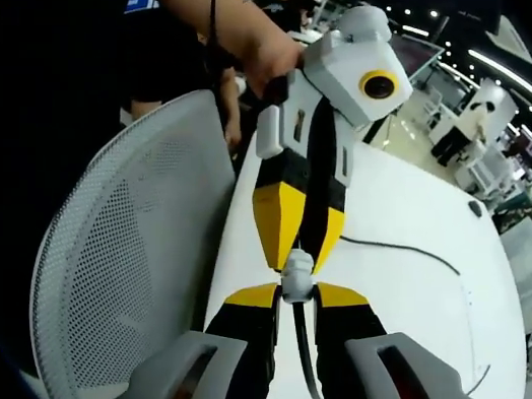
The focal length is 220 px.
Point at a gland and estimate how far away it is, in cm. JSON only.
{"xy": [298, 278], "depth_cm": 11.1}
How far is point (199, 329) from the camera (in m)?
0.209
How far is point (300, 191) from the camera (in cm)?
12.2
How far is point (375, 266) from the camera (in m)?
0.344
